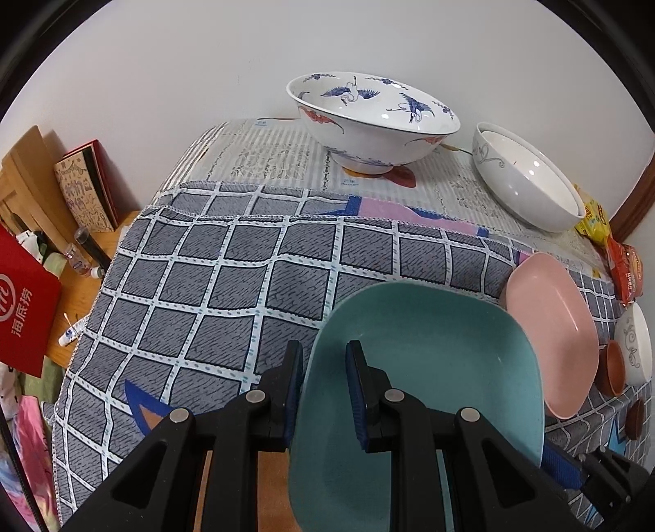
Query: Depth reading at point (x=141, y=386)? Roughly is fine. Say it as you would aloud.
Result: Eleven centimetres
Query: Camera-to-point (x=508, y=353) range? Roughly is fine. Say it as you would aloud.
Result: Twelve centimetres
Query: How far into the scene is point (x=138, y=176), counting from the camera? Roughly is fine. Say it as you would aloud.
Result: Thirty-eight centimetres
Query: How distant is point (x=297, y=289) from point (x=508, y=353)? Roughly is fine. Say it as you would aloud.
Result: Fourteen centimetres
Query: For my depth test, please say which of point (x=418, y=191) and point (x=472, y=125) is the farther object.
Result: Point (x=472, y=125)
